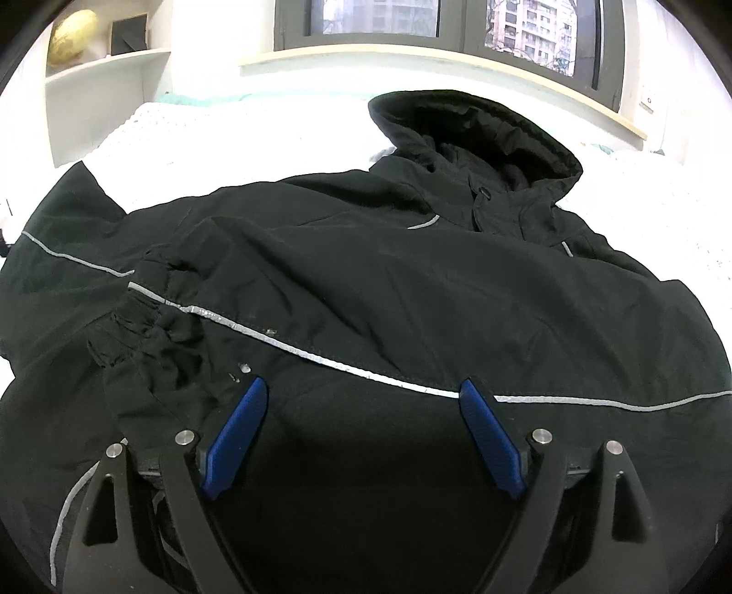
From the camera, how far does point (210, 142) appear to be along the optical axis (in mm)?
398

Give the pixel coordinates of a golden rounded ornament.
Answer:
(73, 36)

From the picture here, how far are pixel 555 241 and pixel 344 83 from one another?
72.9 centimetres

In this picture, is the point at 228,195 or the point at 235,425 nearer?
the point at 235,425

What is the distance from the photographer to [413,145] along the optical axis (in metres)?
0.269

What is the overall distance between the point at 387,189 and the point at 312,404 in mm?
174

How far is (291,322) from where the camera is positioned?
13.3cm

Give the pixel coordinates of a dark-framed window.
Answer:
[379, 20]

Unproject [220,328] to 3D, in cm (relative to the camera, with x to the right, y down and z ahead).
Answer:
(-7.3, 1.3, 12.6)

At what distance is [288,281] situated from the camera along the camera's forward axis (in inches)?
5.64

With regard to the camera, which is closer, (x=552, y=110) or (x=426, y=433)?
(x=426, y=433)

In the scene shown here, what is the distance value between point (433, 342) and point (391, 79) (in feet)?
2.538

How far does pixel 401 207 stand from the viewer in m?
0.216

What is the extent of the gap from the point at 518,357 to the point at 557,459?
0.248 ft

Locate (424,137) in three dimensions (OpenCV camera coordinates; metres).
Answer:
(0.075, -0.215, 0.315)

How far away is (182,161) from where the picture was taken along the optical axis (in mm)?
338

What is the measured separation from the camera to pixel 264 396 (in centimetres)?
10.2

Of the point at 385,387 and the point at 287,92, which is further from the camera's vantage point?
the point at 287,92

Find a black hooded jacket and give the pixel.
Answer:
(366,283)

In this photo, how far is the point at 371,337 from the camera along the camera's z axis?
131 millimetres
